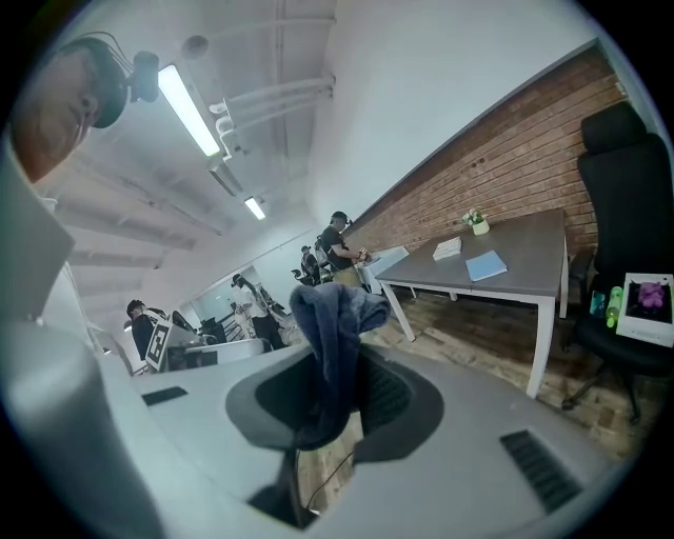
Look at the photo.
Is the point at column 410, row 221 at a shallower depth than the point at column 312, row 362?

nope

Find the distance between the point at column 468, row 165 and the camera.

0.84m

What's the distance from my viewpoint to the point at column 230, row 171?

1.77m

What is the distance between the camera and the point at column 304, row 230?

4.58m

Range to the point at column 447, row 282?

0.64m

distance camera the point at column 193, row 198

2.34m

